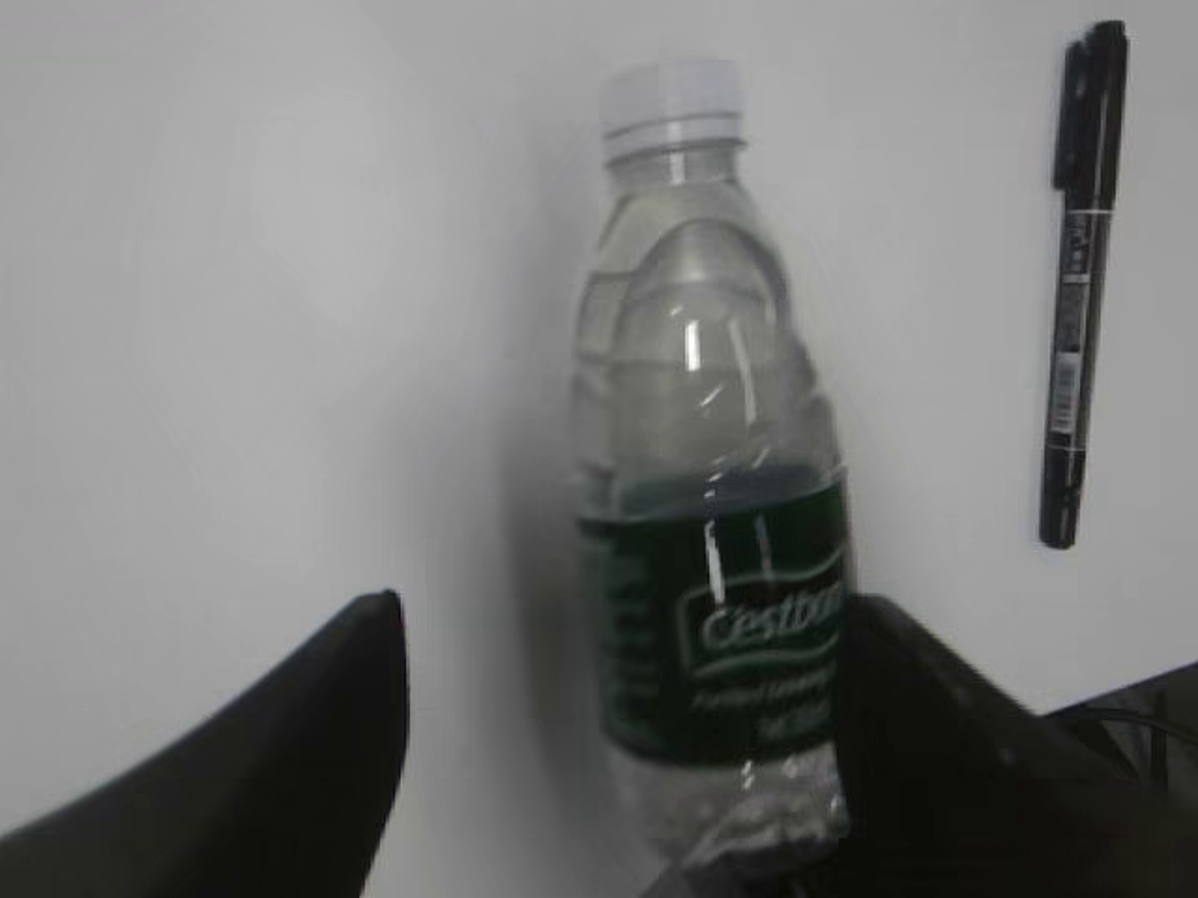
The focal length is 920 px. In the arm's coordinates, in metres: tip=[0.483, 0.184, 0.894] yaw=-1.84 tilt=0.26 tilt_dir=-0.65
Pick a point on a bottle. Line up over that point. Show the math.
Bottle: pixel (708, 709)
Spot straight below the gripper: (565, 476)
Gap right in the picture ≈ 0.026 m
Gap up in the picture ≈ -0.037 m
Picture right, in the arm's axes = (cos(yaw), sin(yaw)) = (cos(-1.84), sin(-1.84)) = (-0.266, -0.964)
Picture up, in the arm's axes = (-sin(yaw), cos(yaw)) = (0.964, -0.266)
Move = gap right · picture right + gap up · picture up = 0.026 · (-0.266, -0.964) + (-0.037) · (0.964, -0.266) = (-0.043, -0.015) m
Goal = tip + move = (0.483, 0.184) + (-0.043, -0.015) = (0.440, 0.169) m
Distance to move = √((-0.043)² + (-0.015)²) = 0.046 m
Lined up already (within 0.02 m)? 0.046 ≥ 0.02, so no
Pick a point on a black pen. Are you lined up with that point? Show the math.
Black pen: pixel (1095, 64)
Spot straight below the gripper: (565, 476)
Gap right in the picture ≈ 0.135 m
Gap up in the picture ≈ 0.107 m
Picture right, in the arm's axes = (cos(yaw), sin(yaw)) = (cos(-1.84), sin(-1.84)) = (-0.266, -0.964)
Picture up, in the arm's axes = (-sin(yaw), cos(yaw)) = (0.964, -0.266)
Move = gap right · picture right + gap up · picture up = 0.135 · (-0.266, -0.964) + 0.107 · (0.964, -0.266) = (0.067, -0.159) m
Goal = tip + move = (0.483, 0.184) + (0.067, -0.159) = (0.550, 0.025) m
Distance to move = √(0.067² + (-0.159)²) = 0.173 m
Lined up (within 0.02 m)? 0.173 ≥ 0.02, so no
